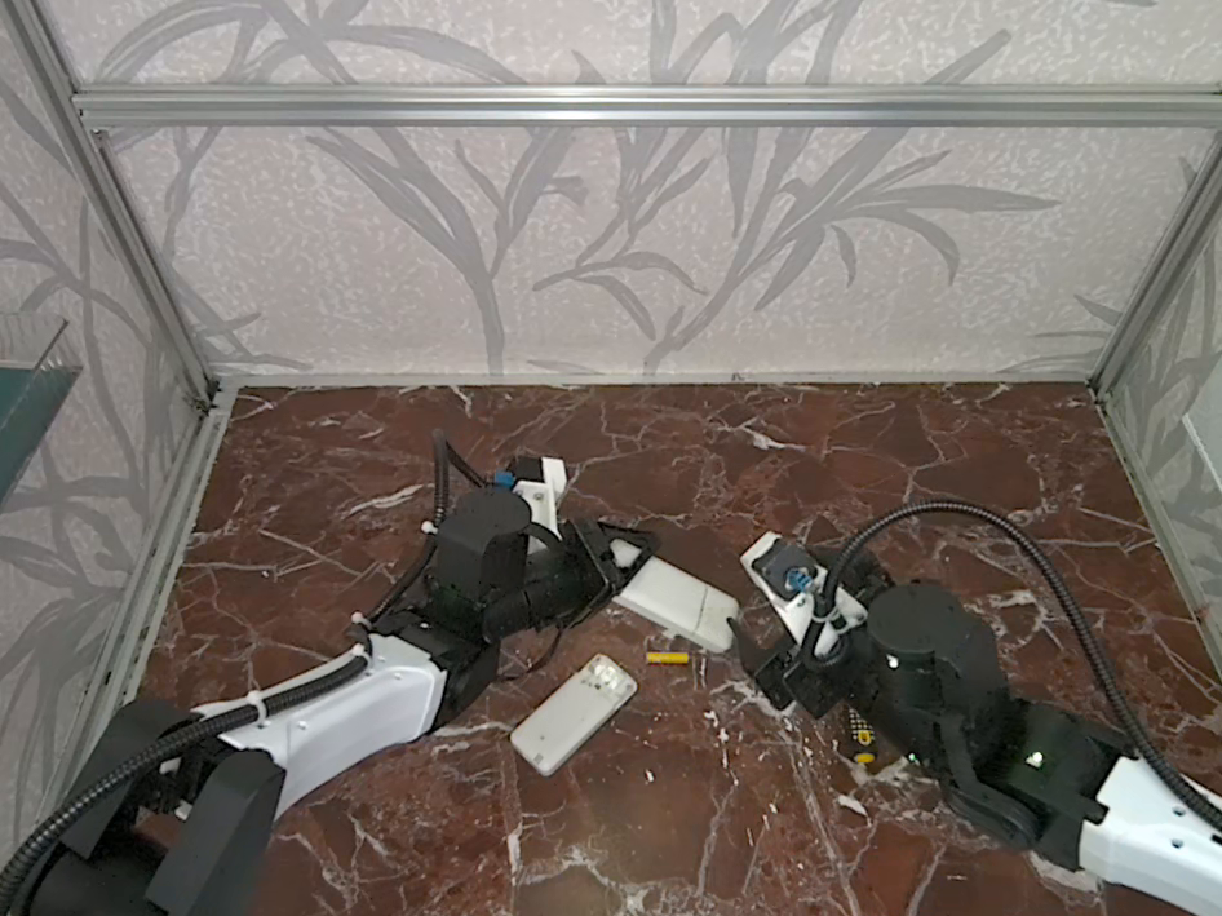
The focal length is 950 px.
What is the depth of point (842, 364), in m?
1.281
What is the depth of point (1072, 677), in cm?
97.9
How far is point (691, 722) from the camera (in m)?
0.947
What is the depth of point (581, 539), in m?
0.767
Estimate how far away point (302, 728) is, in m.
0.522
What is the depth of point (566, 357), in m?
1.267
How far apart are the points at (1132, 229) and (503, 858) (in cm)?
99.2
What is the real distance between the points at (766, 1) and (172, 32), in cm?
58.2
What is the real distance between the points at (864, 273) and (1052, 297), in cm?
25.0
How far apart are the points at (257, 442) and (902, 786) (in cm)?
84.5
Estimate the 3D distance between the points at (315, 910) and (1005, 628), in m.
0.737
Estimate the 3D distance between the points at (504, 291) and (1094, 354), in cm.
78.6
